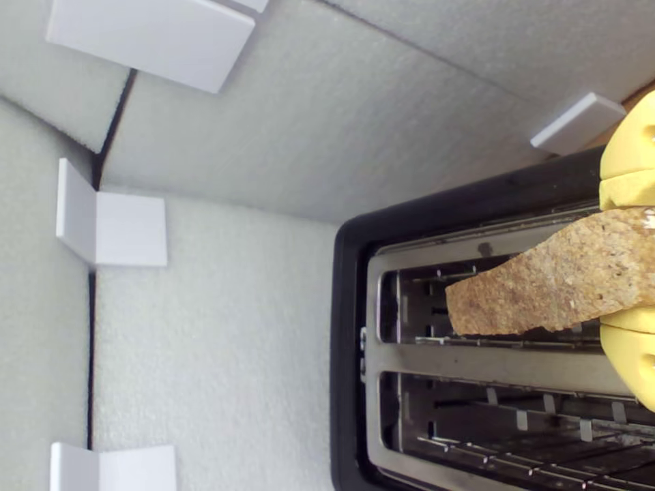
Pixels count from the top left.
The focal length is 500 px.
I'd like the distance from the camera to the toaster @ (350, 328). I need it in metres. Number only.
0.422

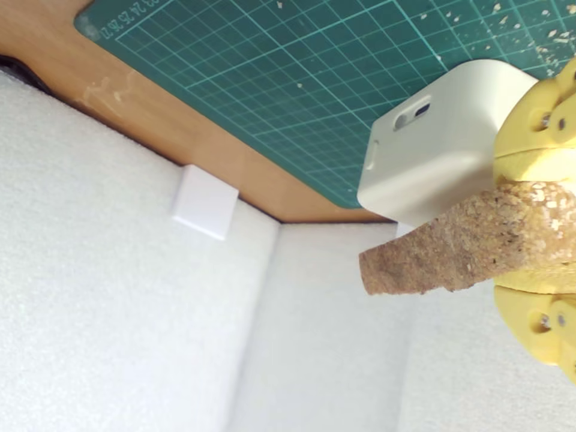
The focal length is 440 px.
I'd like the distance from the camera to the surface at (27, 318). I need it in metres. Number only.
0.373

